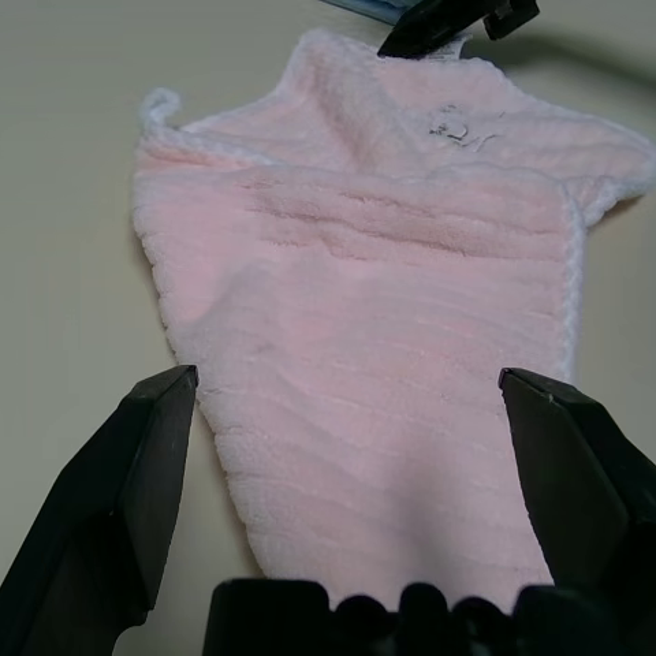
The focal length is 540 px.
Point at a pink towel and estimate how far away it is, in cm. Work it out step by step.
Location: (362, 235)
Edges: (152, 261), (569, 373)
Apparent span = sqrt((569 - 152)**2 + (373 - 261)**2) = 432 px
Physical span ~ 17.5 cm
Distance from the camera = focal length * physical span / apparent span = 540 * 17.5 / 432 = 21.9 cm
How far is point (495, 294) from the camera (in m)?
0.230
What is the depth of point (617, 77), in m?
0.383
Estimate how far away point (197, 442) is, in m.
0.187
